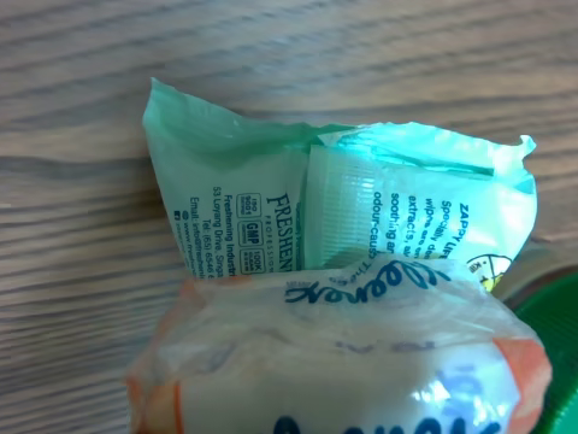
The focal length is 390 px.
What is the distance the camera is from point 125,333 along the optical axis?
13.9 centimetres

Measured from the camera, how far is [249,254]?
94mm

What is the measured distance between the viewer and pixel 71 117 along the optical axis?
0.122 m

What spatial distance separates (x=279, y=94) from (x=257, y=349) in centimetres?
8.9

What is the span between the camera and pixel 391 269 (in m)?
0.076

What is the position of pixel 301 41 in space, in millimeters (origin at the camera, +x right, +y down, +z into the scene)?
(4, -57, 127)

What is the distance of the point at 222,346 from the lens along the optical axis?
0.218 feet

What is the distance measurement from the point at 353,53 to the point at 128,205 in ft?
0.292

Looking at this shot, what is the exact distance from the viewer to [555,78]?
14.2cm

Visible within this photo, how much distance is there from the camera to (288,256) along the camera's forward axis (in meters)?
0.092

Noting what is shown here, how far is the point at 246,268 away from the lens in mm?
94

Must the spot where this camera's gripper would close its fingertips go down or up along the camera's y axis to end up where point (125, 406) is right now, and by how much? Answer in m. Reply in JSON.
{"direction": "down", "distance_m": 0.034}

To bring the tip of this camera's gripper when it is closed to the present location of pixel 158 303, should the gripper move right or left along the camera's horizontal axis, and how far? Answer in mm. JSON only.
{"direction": "left", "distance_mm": 51}

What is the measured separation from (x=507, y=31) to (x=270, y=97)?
0.090 meters

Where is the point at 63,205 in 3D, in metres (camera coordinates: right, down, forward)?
(-0.070, -0.004, 0.127)

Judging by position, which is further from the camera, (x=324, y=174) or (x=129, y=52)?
(x=129, y=52)

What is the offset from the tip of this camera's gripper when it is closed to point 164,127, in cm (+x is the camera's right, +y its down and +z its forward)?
(-4.1, -5.9, 1.6)

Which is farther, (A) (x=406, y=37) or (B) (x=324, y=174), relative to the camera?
(A) (x=406, y=37)

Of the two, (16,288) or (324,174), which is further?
(16,288)

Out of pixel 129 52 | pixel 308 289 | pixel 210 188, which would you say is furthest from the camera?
pixel 129 52

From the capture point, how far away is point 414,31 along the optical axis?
0.131 m

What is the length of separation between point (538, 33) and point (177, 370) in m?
0.162

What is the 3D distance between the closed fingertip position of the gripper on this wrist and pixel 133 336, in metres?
0.076

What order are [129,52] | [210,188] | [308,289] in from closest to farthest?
[308,289] → [210,188] → [129,52]

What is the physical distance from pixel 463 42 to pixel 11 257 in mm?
166

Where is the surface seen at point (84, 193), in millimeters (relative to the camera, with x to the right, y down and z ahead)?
(-63, -7, 127)
